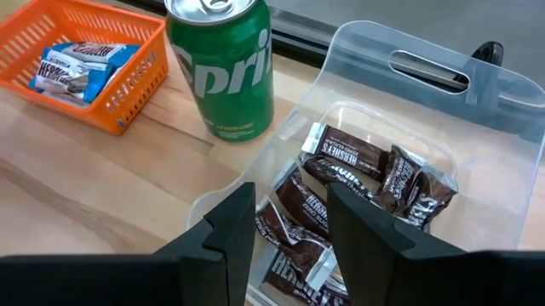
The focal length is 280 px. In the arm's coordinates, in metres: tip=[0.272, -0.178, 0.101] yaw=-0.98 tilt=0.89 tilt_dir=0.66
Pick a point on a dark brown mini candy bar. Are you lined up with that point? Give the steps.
Dark brown mini candy bar: pixel (329, 143)
Going straight down, the gripper lands at: (299, 245)
Offset right in the picture ≈ 0.029 m
Offset up in the picture ≈ 0.081 m
Picture right, in the arm's axes = (cos(yaw), sin(yaw)) = (cos(-0.98), sin(-0.98)) = (0.557, -0.830)
Picture up, in the arm's axes = (-sin(yaw), cos(yaw)) = (0.830, 0.557)
Move = offset right × picture right + offset up × picture up = 0.029 × (0.557, -0.830) + 0.081 × (0.830, 0.557) = (0.083, 0.021) m
Target = tip + move = (0.272, -0.178) + (0.083, 0.021) = (0.355, -0.157) m
Distance to move = √(0.083² + 0.021²) = 0.086 m
Lined up (within 0.02 m)? 0.086 ≥ 0.02, so no
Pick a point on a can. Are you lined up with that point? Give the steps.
Can: pixel (218, 29)
Going straight down, the gripper lands at: (299, 245)
Offset right in the picture ≈ -0.039 m
Offset up in the picture ≈ 0.093 m
Picture right, in the arm's axes = (cos(yaw), sin(yaw)) = (cos(-0.98), sin(-0.98)) = (0.557, -0.830)
Picture up, in the arm's axes = (-sin(yaw), cos(yaw)) = (0.830, 0.557)
Move = offset right × picture right + offset up × picture up = -0.039 × (0.557, -0.830) + 0.093 × (0.830, 0.557) = (0.055, 0.084) m
Target = tip + move = (0.272, -0.178) + (0.055, 0.084) = (0.327, -0.094) m
Distance to move = √(0.055² + 0.084²) = 0.100 m
Lined up (within 0.02 m)? 0.100 ≥ 0.02, so no
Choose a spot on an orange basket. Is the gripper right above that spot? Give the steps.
Orange basket: pixel (52, 22)
Going straight down, the gripper lands at: (299, 245)
Offset right in the picture ≈ -0.248 m
Offset up in the picture ≈ 0.224 m
Picture right, in the arm's axes = (cos(yaw), sin(yaw)) = (cos(-0.98), sin(-0.98)) = (0.557, -0.830)
Picture up, in the arm's axes = (-sin(yaw), cos(yaw)) = (0.830, 0.557)
Move = offset right × picture right + offset up × picture up = -0.248 × (0.557, -0.830) + 0.224 × (0.830, 0.557) = (0.048, 0.331) m
Target = tip + move = (0.272, -0.178) + (0.048, 0.331) = (0.320, 0.153) m
Distance to move = √(0.048² + 0.331²) = 0.334 m
Lined up (within 0.02 m)? 0.334 ≥ 0.02, so no
